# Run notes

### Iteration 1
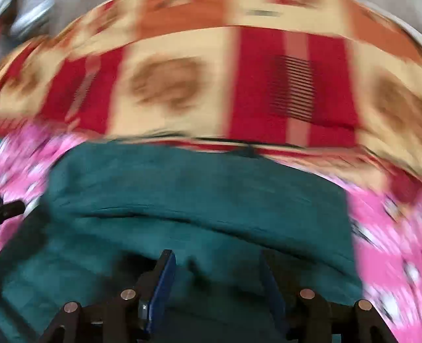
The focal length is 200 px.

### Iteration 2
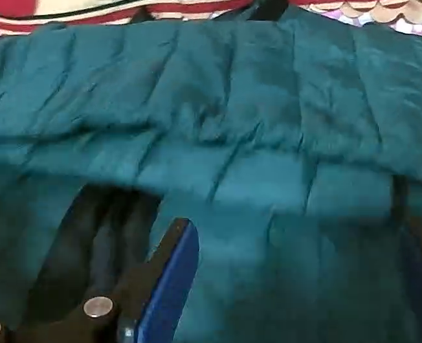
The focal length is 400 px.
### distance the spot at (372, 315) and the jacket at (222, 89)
0.167 m

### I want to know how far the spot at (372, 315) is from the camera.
0.182 m

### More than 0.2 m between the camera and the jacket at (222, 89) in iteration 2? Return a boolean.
true

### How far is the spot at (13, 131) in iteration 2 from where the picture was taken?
0.270 m

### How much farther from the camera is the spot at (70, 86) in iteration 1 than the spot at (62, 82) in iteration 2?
0.165 m

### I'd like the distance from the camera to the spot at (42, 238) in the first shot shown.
0.174 m

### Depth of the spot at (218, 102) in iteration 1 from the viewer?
0.372 m

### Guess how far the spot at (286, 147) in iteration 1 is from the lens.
0.351 m

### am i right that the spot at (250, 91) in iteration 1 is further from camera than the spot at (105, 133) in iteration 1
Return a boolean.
false

